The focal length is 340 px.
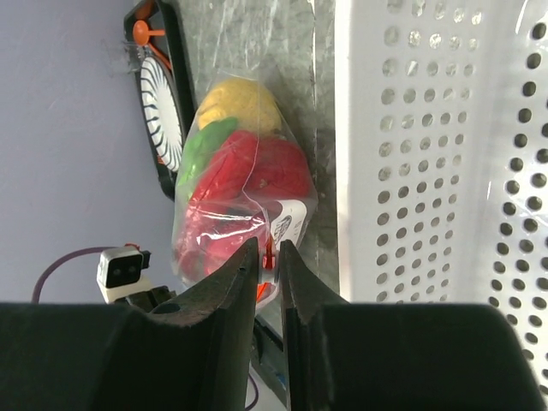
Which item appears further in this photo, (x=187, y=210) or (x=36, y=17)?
(x=36, y=17)

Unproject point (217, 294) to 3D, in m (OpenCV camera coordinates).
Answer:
(-0.016, 0.023, 0.084)

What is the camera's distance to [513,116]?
16.1 centimetres

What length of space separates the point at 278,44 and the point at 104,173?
0.541 metres

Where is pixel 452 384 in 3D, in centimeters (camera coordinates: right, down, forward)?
(1.5, 1.6, 2.9)

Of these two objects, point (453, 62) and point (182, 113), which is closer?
point (453, 62)

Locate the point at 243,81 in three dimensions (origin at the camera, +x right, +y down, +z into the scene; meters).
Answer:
(-0.035, -0.115, 0.318)

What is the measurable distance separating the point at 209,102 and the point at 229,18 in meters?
0.115

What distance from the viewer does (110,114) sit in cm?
66.7

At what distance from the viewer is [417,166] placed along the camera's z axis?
0.164 meters

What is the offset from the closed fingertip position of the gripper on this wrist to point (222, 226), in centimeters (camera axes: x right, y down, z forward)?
(-3.4, -0.3, 8.0)

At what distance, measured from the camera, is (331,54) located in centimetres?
25.2

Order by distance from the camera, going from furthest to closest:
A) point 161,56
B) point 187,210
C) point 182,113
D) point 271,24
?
point 161,56
point 182,113
point 271,24
point 187,210

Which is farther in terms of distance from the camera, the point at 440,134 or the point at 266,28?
the point at 266,28

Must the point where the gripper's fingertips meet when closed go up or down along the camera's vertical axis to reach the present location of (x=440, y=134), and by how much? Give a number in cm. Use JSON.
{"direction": "up", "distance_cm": 5.3}

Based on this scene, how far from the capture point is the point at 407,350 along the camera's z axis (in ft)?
0.101

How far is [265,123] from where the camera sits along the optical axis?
0.921ft

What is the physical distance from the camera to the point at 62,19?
58.4cm

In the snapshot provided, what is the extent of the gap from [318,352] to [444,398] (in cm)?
1.2

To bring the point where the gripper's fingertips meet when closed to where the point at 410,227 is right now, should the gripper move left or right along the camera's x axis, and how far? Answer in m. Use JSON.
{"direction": "right", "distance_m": 0.073}

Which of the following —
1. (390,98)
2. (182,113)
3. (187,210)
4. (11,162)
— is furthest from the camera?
(11,162)

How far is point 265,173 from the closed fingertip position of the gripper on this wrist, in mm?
109

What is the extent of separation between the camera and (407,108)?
149mm

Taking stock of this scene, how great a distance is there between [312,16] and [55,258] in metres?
0.701

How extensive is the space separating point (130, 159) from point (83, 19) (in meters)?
0.267

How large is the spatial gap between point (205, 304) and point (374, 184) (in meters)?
0.104

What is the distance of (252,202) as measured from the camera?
22.9 cm
